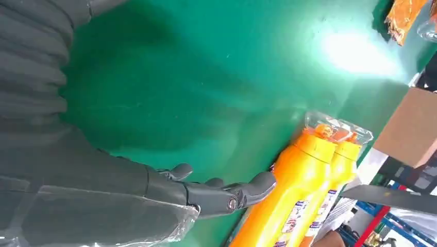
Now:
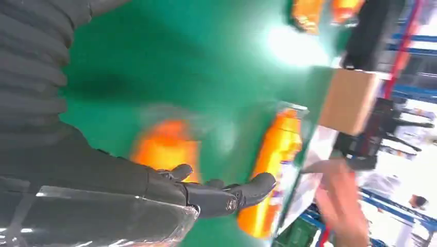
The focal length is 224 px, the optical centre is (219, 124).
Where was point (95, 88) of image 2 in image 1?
[132, 87]
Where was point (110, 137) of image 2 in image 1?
[141, 146]
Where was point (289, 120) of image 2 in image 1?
[349, 144]
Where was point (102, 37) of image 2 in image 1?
[151, 22]
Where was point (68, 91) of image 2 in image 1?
[99, 88]
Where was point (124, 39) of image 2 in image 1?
[178, 28]
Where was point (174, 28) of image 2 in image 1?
[242, 20]
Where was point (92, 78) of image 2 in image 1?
[130, 75]
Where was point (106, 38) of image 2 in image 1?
[156, 25]
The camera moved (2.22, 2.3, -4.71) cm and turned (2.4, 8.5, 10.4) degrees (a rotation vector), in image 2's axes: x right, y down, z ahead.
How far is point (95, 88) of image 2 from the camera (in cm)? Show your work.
Match in image 1: (132, 87)
Lens distortion: small
Corrected for the turn = (132, 87) rotated by (-2.4, -8.5, -10.4) degrees = (87, 115)
Shift in y = 115 - 88 = 27 px
Pixels from centre = 115 - 124 = -9 px
Depth = (focal length * move down - pixels from centre * move ahead) / shift = (224 * 2.3 - (-9) * (-4.71)) / 27 = (515.2 - 42.39) / 27 = 472.81 / 27 = 17.5 cm
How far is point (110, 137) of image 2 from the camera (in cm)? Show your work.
Match in image 1: (141, 146)
Lens distortion: small
Corrected for the turn = (141, 146) rotated by (-2.4, -8.5, -10.4) degrees = (108, 175)
Shift in y = 175 - 137 = 38 px
Pixels from centre = 175 - 124 = 51 px
Depth = (focal length * move down - pixels from centre * move ahead) / shift = (224 * 2.3 - 51 * (-4.71)) / 38 = (515.2 - (-240.21)) / 38 = 755.41 / 38 = 19.9 cm
